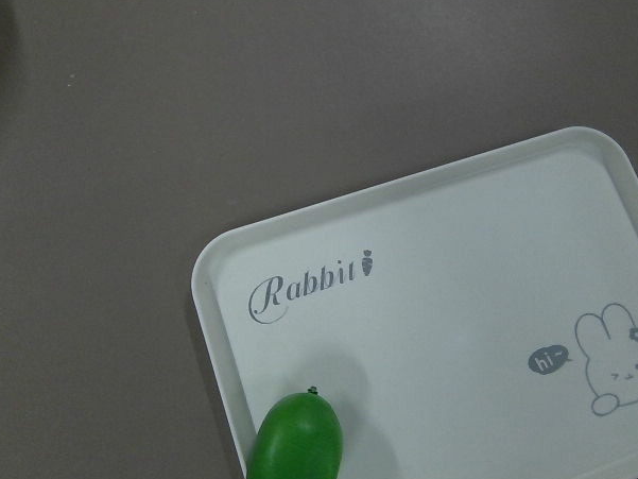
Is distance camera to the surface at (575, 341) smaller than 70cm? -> Yep
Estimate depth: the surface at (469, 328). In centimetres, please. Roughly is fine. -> 32cm
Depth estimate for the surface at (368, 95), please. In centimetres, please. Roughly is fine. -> 35cm
